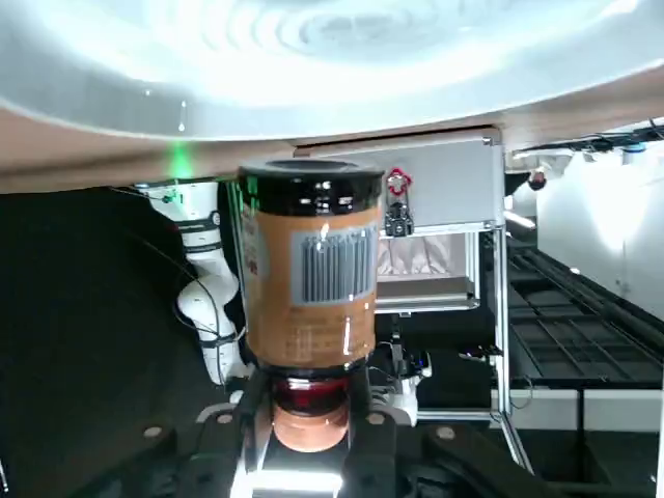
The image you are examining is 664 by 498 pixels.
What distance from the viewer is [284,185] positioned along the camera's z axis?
0.341ft

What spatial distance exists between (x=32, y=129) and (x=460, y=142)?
0.401 meters

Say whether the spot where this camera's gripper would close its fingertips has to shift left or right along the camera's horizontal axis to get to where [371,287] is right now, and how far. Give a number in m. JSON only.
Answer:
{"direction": "right", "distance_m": 0.020}

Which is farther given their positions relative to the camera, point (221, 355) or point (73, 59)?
point (221, 355)

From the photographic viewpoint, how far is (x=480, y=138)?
46.0 cm

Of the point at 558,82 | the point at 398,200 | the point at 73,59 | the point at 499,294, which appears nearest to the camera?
the point at 73,59

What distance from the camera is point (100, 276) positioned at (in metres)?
0.999

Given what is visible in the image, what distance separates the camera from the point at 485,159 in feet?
1.521

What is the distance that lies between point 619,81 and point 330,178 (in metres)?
0.274

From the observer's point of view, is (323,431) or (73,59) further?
(323,431)

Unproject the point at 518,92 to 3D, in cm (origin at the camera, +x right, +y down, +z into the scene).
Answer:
(7.8, -6.9, 17.0)

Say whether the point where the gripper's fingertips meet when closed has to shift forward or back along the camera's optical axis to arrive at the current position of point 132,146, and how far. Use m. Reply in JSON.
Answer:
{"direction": "forward", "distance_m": 0.195}

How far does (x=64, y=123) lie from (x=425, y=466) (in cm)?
14.1

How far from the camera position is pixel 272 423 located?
0.449 ft

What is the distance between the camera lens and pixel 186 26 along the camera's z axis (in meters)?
0.108

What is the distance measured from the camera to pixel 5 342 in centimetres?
79.2

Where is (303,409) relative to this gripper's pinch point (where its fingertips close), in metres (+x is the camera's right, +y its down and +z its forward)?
(-0.001, -0.001, -0.028)

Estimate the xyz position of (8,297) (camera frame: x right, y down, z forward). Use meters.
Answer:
(-0.652, 0.085, 0.800)

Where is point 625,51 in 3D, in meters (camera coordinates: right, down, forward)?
(0.092, -0.065, 0.127)

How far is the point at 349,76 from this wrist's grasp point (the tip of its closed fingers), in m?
0.127

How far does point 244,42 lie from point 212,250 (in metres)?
1.122

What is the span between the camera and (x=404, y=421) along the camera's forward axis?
113mm

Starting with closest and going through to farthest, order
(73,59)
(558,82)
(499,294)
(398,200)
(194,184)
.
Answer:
1. (73,59)
2. (558,82)
3. (398,200)
4. (194,184)
5. (499,294)

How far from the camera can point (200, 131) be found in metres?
0.180

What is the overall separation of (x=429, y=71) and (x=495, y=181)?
0.331 metres

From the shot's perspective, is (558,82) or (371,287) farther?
(558,82)

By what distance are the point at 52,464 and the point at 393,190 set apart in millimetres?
936
